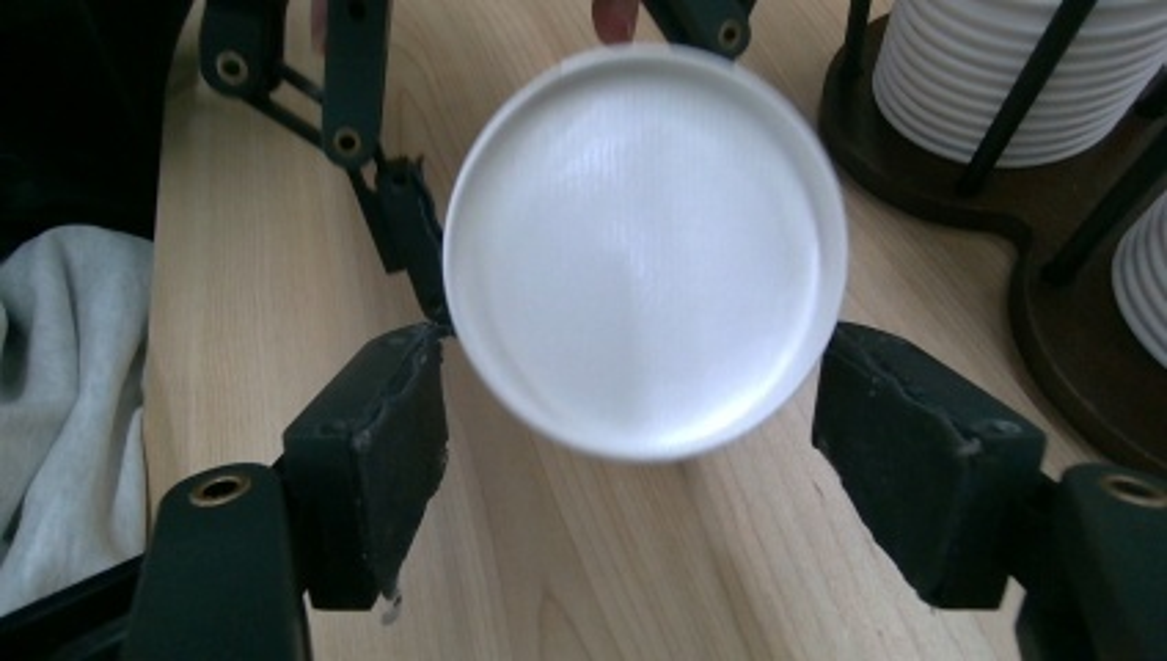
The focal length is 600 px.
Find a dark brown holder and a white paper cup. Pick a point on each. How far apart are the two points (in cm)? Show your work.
Dark brown holder: at (1063, 207), depth ≈ 18.0 cm
White paper cup: at (645, 254), depth ≈ 7.9 cm
Difference in the image plane ≈ 14.0 cm
Depth difference = 18.0 − 7.9 = 10.1 cm
Total distance = √(difference in the image plane² + depth difference²) = √(14.0² + 10.1²) = 17.3 cm
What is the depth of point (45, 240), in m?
0.268
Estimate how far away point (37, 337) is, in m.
0.231
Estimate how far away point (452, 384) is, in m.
0.203
